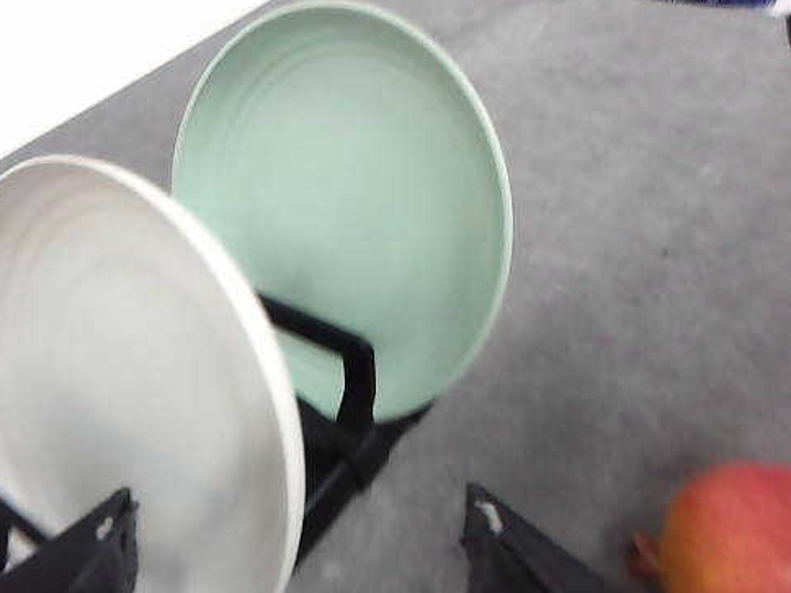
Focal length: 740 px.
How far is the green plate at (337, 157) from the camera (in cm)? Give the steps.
Actual size: about 19.2 cm
Edge pixels: (231, 43), (491, 321)
Size in the image = sqrt((491 - 231)^2 + (321 - 43)^2) = 381 px
Depth = focal length * actual size / size in the image = 740 * 19.2 / 381 = 37.3 cm
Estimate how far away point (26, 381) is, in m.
0.354
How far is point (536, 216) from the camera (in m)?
0.521
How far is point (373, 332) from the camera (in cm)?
39.1
